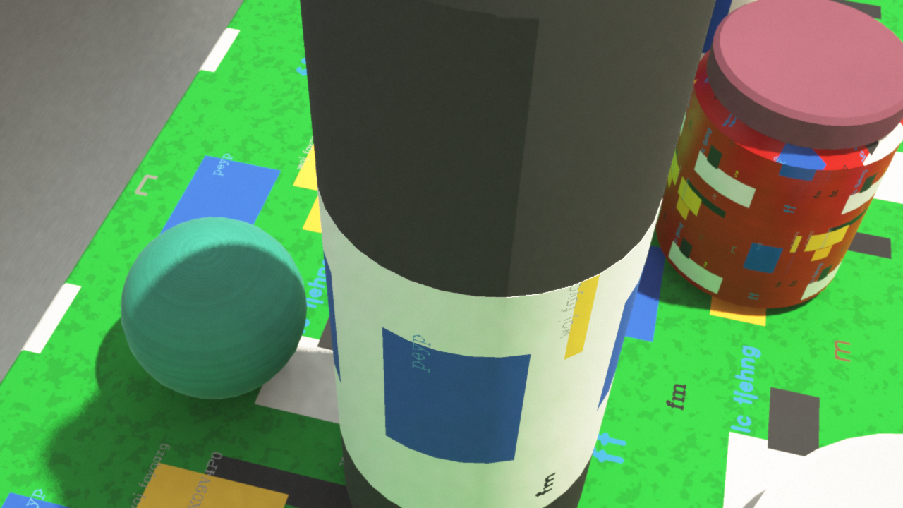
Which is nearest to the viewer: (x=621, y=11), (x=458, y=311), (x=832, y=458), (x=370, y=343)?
(x=621, y=11)

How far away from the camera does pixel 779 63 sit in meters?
0.37

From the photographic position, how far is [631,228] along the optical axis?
23.5 cm

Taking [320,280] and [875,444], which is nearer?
[875,444]

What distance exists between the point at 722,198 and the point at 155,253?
0.685 ft

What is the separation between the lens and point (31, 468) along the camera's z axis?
37.3 cm

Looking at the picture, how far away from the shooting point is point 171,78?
58.32 inches

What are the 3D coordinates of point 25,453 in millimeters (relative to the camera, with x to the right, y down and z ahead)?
(-155, 73, 377)

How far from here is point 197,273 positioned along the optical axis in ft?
1.15

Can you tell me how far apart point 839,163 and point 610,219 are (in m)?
0.17

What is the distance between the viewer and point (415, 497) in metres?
0.32

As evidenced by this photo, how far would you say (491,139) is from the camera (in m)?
0.20

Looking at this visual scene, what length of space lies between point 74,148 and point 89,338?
1.05 m

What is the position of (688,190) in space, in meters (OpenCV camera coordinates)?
(0.093, -0.025, 0.407)

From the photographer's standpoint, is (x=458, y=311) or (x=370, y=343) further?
(x=370, y=343)

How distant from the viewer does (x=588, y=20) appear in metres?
0.18

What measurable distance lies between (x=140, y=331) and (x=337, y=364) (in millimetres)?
90
